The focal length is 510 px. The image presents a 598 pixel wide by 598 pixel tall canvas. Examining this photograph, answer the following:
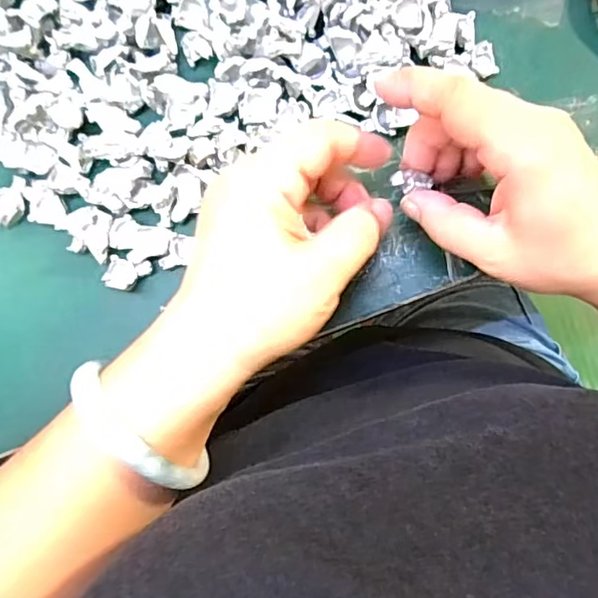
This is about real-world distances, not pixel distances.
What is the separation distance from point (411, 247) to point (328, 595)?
18.3 centimetres

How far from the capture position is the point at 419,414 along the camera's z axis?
20.9cm

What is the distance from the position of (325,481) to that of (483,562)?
0.062m

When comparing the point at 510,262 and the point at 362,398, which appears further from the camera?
the point at 362,398

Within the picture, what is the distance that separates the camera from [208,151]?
282 millimetres

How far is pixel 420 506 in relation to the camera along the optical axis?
0.152m

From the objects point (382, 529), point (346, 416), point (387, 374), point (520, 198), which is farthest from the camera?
point (387, 374)

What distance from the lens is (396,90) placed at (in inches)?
8.56

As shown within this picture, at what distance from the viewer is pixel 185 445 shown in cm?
21.8

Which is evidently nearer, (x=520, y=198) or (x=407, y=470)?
(x=407, y=470)

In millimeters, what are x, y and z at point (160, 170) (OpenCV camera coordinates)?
(-65, -63, 289)

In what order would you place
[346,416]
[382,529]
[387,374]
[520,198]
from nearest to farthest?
[382,529] < [520,198] < [346,416] < [387,374]

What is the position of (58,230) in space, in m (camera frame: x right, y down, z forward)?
(-0.117, -0.032, 0.297)

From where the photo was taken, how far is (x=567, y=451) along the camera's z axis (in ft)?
0.503

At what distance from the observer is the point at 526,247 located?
0.680ft

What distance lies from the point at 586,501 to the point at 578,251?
108mm

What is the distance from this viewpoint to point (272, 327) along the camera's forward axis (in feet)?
0.670

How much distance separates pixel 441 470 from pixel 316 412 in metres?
0.112

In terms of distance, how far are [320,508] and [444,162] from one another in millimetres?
179

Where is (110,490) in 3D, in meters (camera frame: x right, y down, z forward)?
(-0.069, 0.075, 0.209)

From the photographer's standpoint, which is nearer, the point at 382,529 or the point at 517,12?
the point at 382,529

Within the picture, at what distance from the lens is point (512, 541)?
13.3cm

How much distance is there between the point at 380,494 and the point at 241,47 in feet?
0.761
